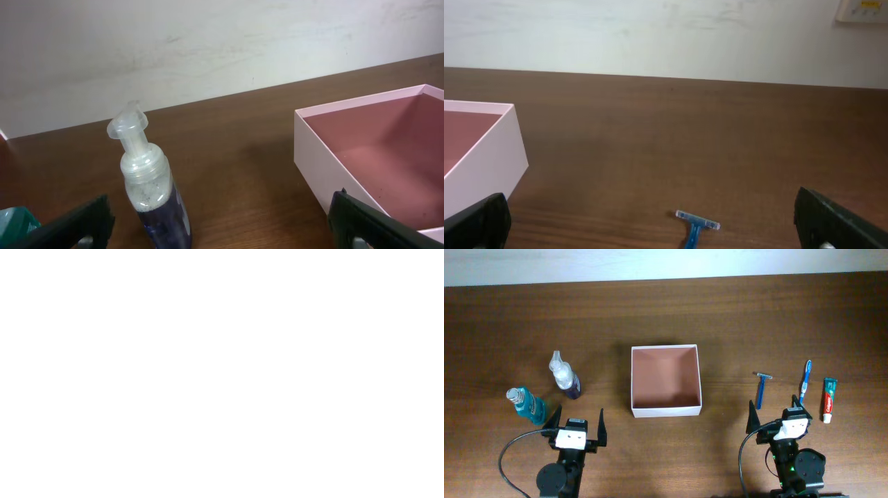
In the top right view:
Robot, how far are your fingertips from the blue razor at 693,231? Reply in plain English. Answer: The blue razor at 693,231 sits 21.2cm from the gripper's fingertips.
